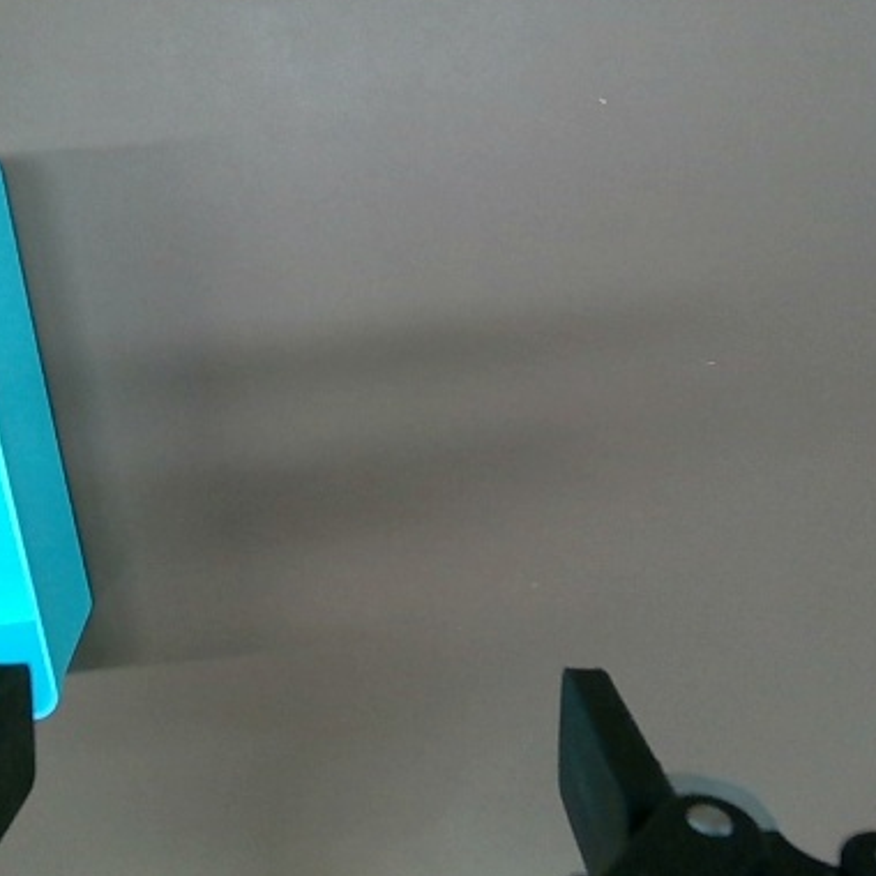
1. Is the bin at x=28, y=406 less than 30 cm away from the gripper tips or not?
no
